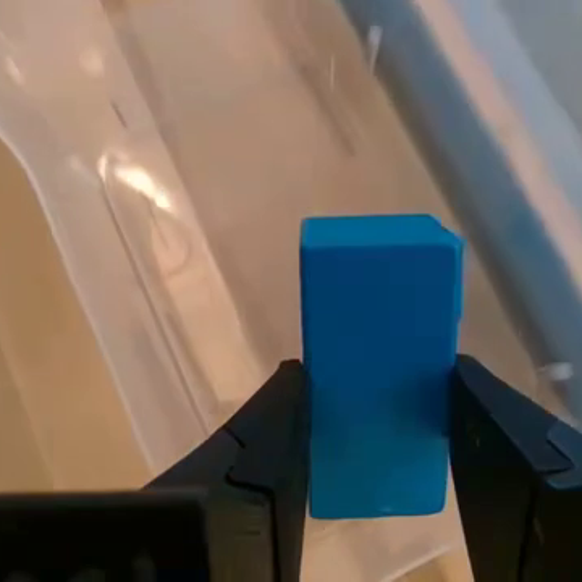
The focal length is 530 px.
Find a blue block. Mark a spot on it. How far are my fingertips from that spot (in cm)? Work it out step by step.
Where the fingertips would meet: pixel (373, 382), depth ≈ 10.9 cm
Blue block: pixel (382, 261), depth ≈ 9.0 cm
Forward = object depth − fingertip depth = 9.0 − 10.9 = -1.9 cm
Right of the fingertips ≈ 0.0 cm
Down from the fingertips ≈ -2.4 cm
Straight-line distance = √(forward² + right² + down²) = √((-1.9)² + 0.0² + (-2.4)²) = 3.1 cm
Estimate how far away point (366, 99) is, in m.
0.22
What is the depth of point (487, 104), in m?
0.22
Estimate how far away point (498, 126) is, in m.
0.22
